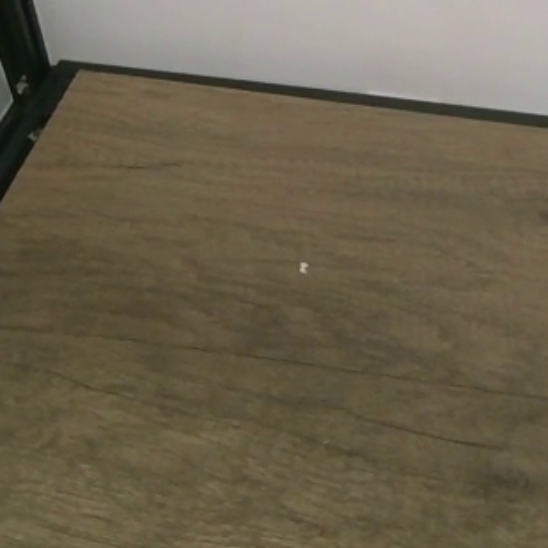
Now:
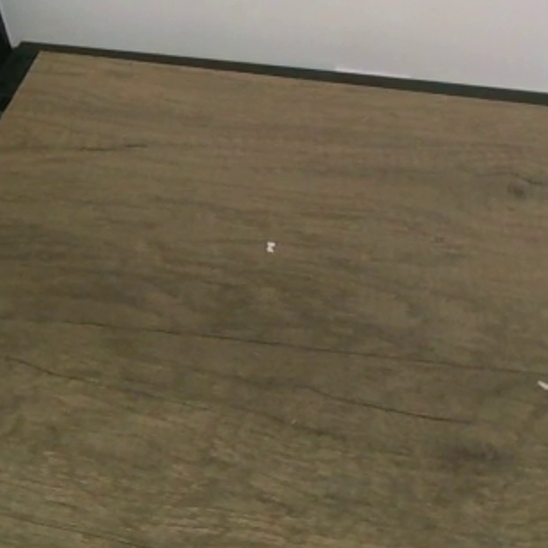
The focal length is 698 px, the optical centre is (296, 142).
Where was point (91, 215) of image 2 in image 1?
[127, 232]
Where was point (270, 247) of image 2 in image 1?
[303, 268]
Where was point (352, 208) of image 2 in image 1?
[384, 230]
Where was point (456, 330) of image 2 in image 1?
[488, 355]
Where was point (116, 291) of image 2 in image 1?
[151, 308]
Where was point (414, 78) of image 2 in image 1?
[445, 102]
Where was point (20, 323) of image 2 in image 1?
[58, 337]
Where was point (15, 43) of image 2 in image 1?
[54, 61]
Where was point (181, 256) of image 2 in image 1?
[216, 274]
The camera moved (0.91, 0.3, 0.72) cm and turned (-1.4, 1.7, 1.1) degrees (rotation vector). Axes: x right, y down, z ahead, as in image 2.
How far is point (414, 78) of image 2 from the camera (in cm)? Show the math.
Match in image 1: (445, 102)
Lens distortion: small
Without the rotation = (445, 102) rotated by (1.4, -1.7, -1.1) degrees = (423, 82)
Shift in x = 423 - 414 = 9 px, too small to triangulate
Depth by eye ≈ 58.5 cm
